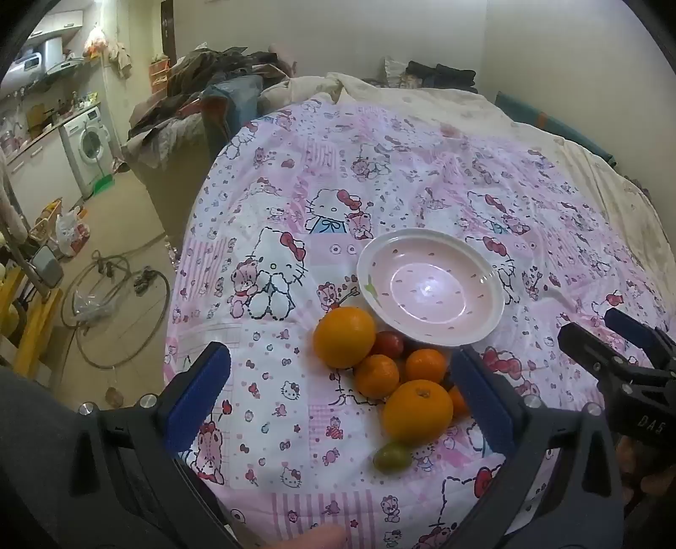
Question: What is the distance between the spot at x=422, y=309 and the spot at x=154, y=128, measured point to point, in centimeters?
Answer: My estimate is 82.6 cm.

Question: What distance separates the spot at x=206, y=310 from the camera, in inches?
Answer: 11.2 in from the camera.

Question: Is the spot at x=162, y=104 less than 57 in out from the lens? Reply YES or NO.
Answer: YES

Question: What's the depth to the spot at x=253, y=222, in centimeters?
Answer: Somewhere near 36.5 cm.

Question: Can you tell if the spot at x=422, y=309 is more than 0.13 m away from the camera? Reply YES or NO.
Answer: YES

